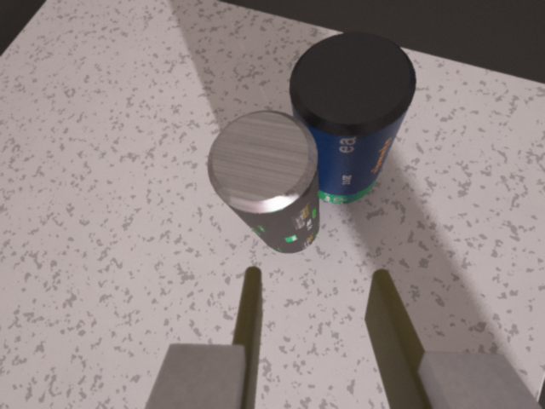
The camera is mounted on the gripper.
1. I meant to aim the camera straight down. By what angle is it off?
about 20°
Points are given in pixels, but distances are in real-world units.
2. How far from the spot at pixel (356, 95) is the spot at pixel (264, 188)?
about 70 mm
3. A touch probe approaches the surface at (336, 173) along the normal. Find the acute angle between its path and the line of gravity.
about 90°
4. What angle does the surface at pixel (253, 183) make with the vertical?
about 90°
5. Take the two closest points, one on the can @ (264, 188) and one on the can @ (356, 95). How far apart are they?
about 7 mm
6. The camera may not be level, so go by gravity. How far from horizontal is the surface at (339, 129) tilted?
about 46°
